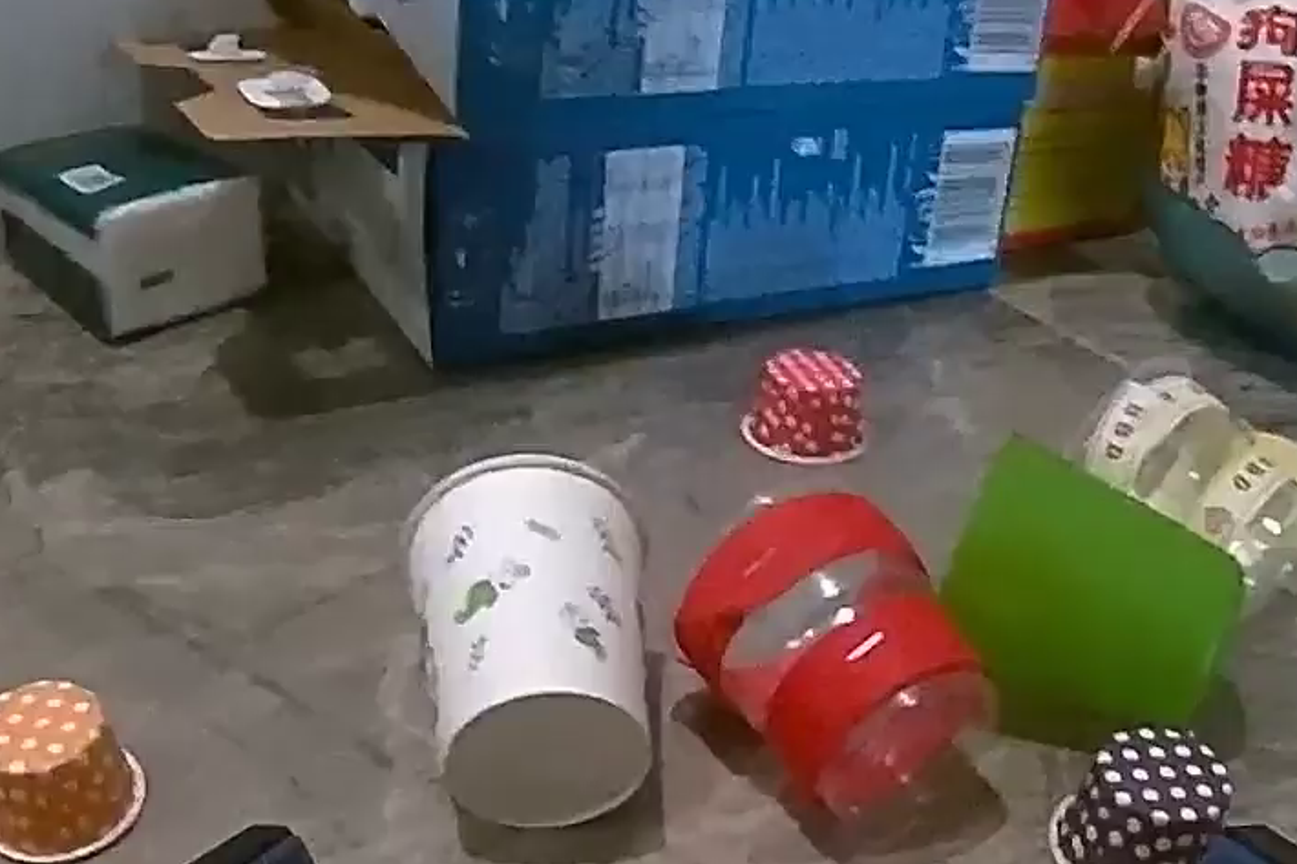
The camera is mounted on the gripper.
The tissue pack is placed, relative to the white printed paper cup at column 537, row 631, to the left in this shot.
For the white printed paper cup at column 537, row 631 to get to the green plastic cup at column 1095, row 594, it must be dragged across the image to the right.
the white printed paper cup at column 537, row 631 is the destination; in depth from the camera, the tissue pack goes closer
For the tissue pack versus the green plastic cup at column 1095, row 594 in the camera frame, the vertical direction is up.
toward the green plastic cup at column 1095, row 594, the camera-relative depth direction for the tissue pack: closer
the on-screen vertical direction for getting the white printed paper cup at column 537, row 631 to the tissue pack is up
